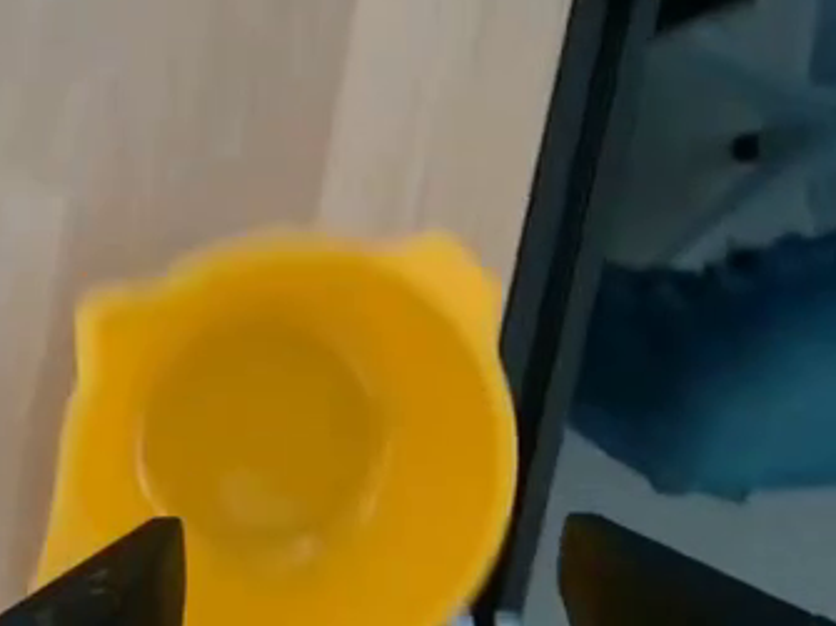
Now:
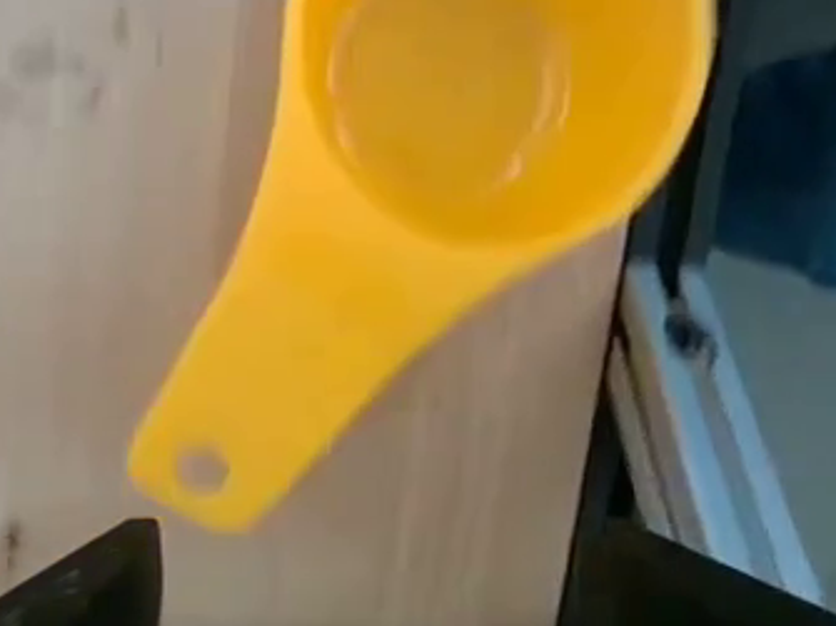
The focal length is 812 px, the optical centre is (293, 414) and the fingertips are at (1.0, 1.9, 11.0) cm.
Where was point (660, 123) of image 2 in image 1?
[476, 538]
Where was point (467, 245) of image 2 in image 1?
out of view
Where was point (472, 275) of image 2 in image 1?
out of view
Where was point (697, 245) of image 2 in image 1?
[514, 595]
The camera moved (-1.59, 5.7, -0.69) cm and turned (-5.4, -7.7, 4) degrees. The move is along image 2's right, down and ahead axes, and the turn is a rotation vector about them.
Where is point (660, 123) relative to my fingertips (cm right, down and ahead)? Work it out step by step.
Same point in image 1: (476, 538)
Lens distortion: small
Corrected for the turn = (476, 538) rotated by (5.4, 7.7, -4) degrees = (599, 447)
Shift in y = 447 − 123 = 324 px
Pixels from centre = 447 − 414 = 33 px
Depth = (focal length × move down − pixels from centre × move ahead) ÷ shift = (812 × 5.7 − 33 × (-0.69)) ÷ 324 = (4628.4 − (-22.77)) ÷ 324 = 4651.17 ÷ 324 = 14.4 cm
Right of the camera = (x − centre x) × depth ÷ focal length = (660 − 293) × 14.4 ÷ 812 = 6.5 cm
Down from the camera = (y − centre y) × depth ÷ focal length = (123 − 414) × 14.4 ÷ 812 = -5.2 cm
Offset = (right, down, depth) − fingertips = (6.5, -5.2, 14.4) − (1.0, 1.9, 11.0) = (5.5, -7.1, 3.4) cm
Would the fingertips close on that exact spot? no
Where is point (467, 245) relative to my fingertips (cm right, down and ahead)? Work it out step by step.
Same point in image 1: out of view, so can't triangulate
Depth by eye ≈ 13.8 cm
Right of the camera = (x − centre x) × depth ÷ focal length = (467 − 293) × 13.8 ÷ 812 = 3.0 cm
Down from the camera = (y − centre y) × depth ÷ focal length = (245 − 414) × 13.8 ÷ 812 = -2.9 cm
Offset = (right, down, depth) − fingertips = (3.0, -2.9, 13.8) − (1.0, 1.9, 11.0) = (2.0, -4.8, 2.8) cm
Would the fingertips close on that exact spot? no
